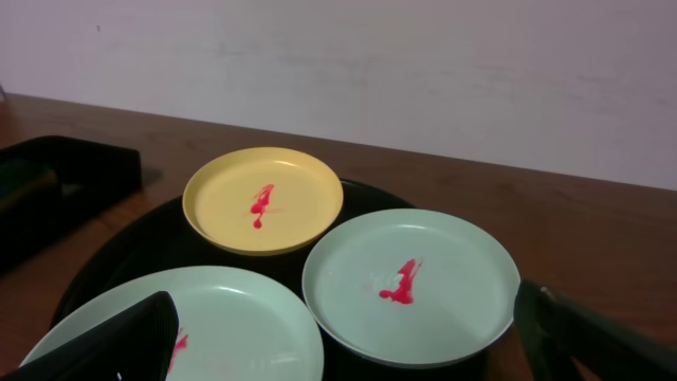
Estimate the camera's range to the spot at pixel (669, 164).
506 mm.

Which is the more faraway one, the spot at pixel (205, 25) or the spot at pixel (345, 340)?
The spot at pixel (205, 25).

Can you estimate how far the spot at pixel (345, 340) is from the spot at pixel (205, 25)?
578 mm.

